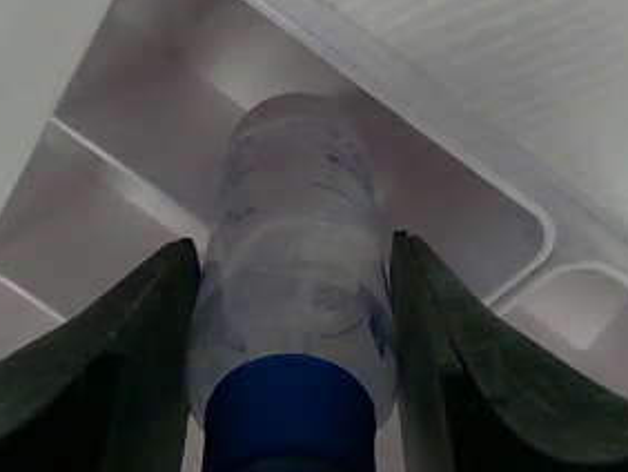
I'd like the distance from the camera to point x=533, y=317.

Close to 31.3 centimeters.

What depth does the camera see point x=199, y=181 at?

It's about 19.8 centimeters away.

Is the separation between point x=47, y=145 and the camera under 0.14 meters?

no

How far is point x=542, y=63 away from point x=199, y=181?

I get 14.4 centimeters.

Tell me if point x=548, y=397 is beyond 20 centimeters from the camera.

no

